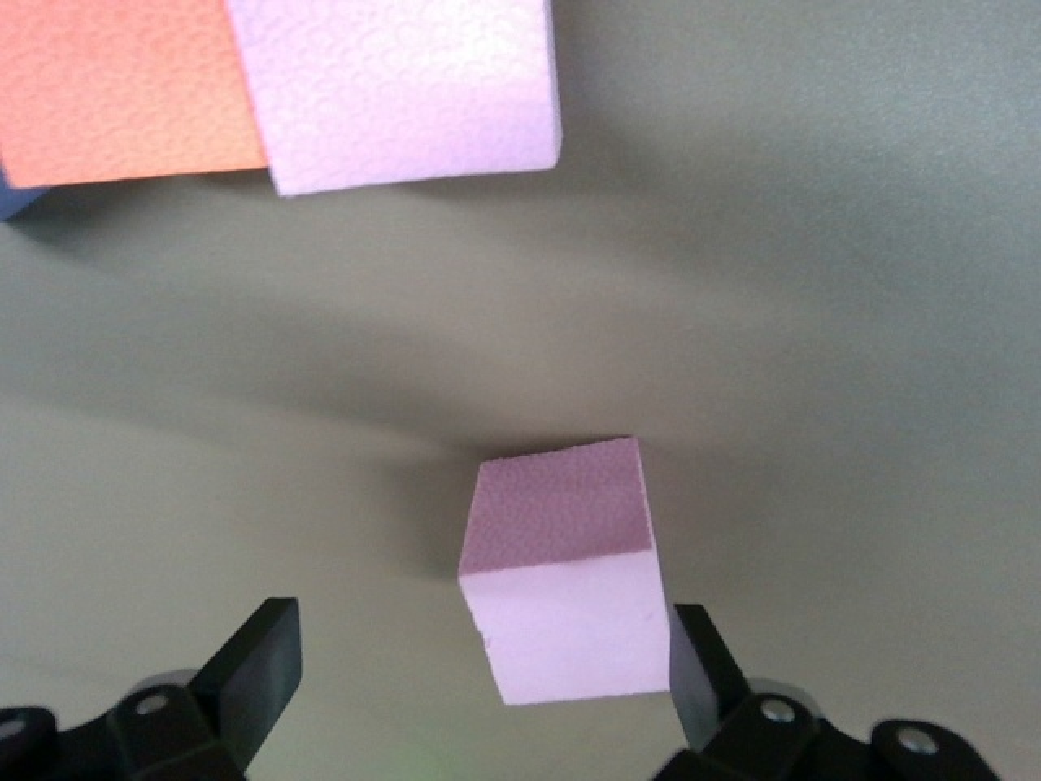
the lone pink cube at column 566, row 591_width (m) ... 0.059
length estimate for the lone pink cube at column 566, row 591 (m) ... 0.084
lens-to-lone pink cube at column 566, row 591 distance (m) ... 0.188
